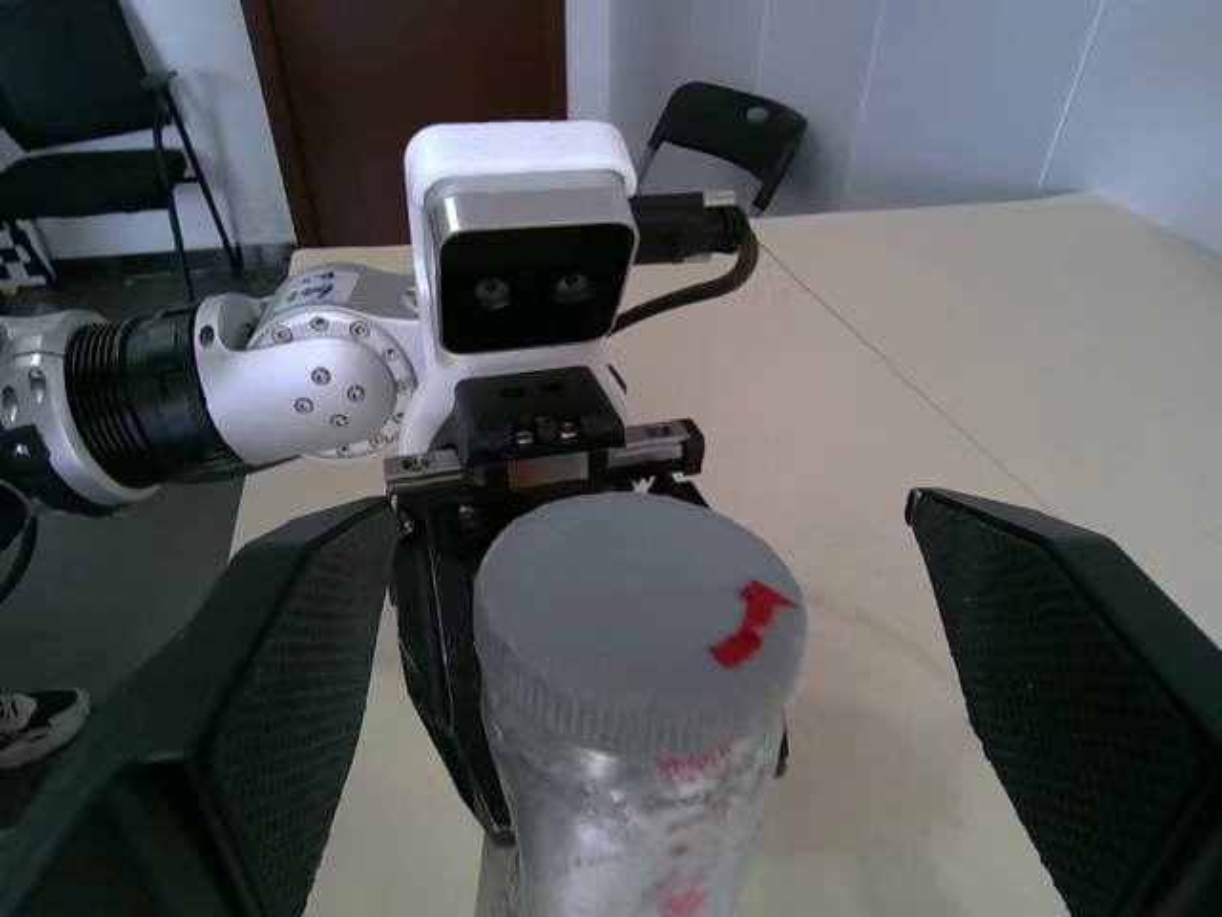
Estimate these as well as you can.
The real-world width of the grey lid is close to 41 millimetres.
The estimated depth of the grey lid from the camera is 93 millimetres.
